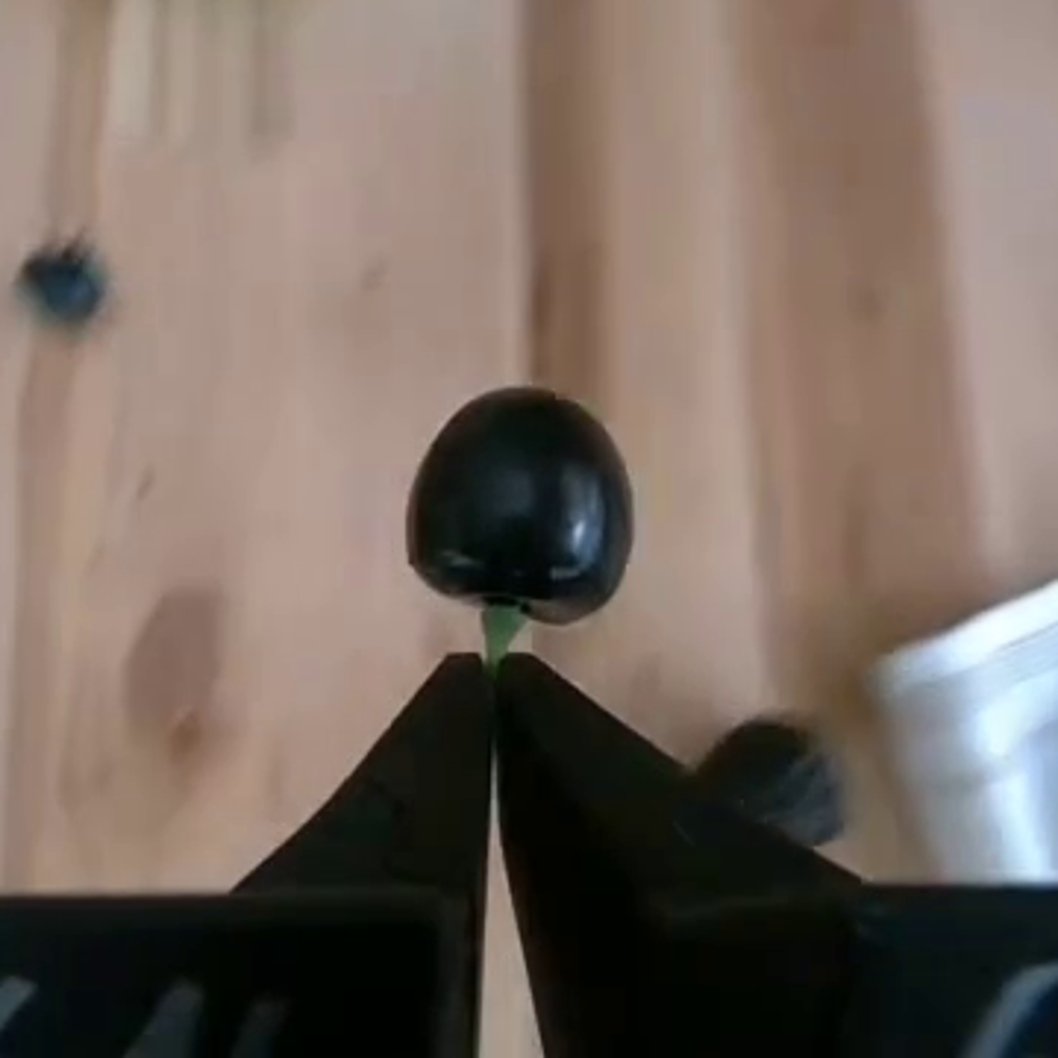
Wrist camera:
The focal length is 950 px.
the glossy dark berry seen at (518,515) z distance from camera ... 10.5 centimetres
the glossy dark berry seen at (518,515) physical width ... 2.5 centimetres
